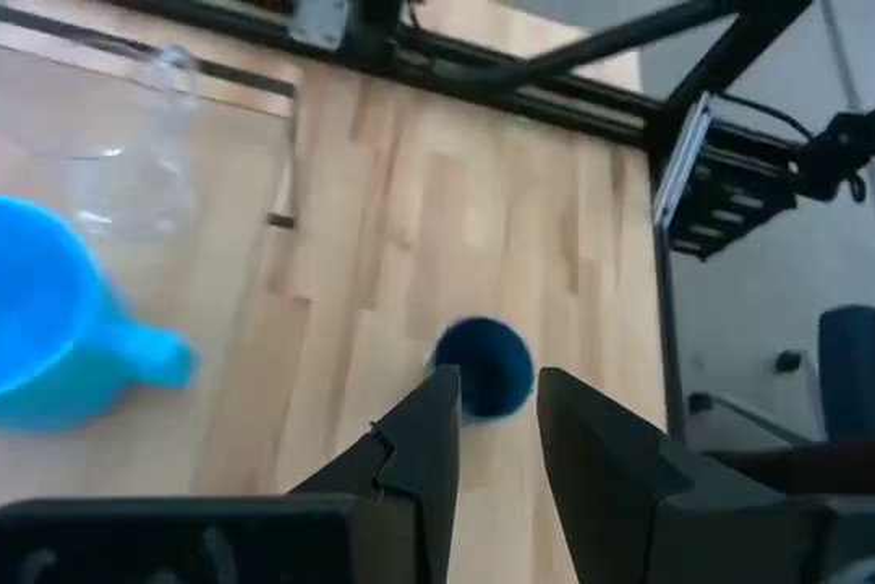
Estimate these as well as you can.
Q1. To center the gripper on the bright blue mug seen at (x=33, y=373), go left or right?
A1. Left.

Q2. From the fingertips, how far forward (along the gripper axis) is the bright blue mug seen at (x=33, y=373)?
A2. Around 0.070 metres.

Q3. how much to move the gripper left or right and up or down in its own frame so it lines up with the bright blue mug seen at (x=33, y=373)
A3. Left 0.162 metres, down 0.035 metres.

